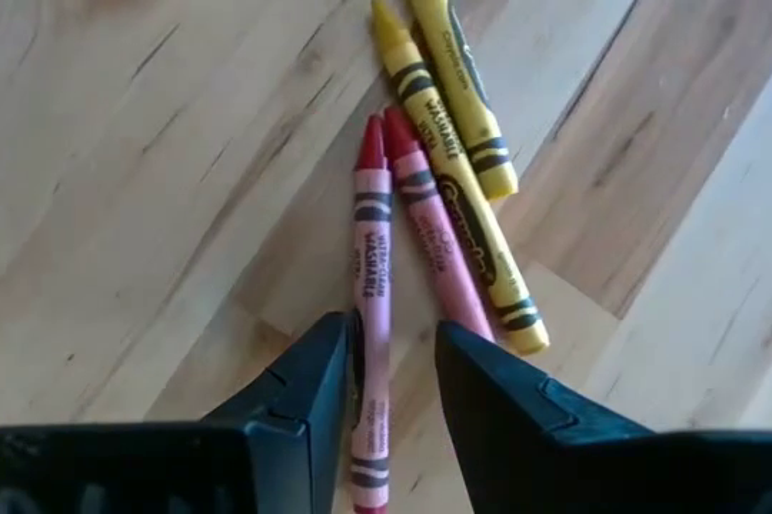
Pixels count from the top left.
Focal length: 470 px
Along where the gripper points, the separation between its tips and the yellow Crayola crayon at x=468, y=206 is 10 mm.
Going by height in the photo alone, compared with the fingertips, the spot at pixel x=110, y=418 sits lower.
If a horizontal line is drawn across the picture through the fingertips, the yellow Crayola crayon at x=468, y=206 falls above it.
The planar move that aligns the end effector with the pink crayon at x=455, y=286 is 12 mm right and 12 mm up.
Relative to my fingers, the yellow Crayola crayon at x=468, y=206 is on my right.
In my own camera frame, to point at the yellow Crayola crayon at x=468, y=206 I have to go up.
